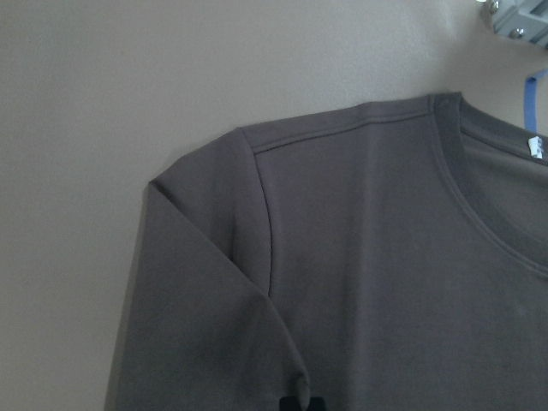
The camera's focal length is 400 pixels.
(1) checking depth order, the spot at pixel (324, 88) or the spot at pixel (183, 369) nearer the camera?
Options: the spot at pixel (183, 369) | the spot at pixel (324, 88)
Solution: the spot at pixel (183, 369)
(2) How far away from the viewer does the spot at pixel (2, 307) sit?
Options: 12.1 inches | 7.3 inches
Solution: 7.3 inches
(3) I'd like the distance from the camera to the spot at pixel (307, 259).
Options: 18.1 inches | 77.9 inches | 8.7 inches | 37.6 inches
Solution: 8.7 inches
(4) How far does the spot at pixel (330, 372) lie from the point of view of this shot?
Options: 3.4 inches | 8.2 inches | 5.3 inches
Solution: 8.2 inches
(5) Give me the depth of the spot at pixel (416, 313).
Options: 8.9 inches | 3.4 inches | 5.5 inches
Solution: 8.9 inches
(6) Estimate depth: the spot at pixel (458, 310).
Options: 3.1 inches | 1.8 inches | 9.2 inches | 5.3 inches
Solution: 9.2 inches
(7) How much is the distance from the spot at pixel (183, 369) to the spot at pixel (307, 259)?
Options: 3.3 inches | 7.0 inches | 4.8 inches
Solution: 3.3 inches
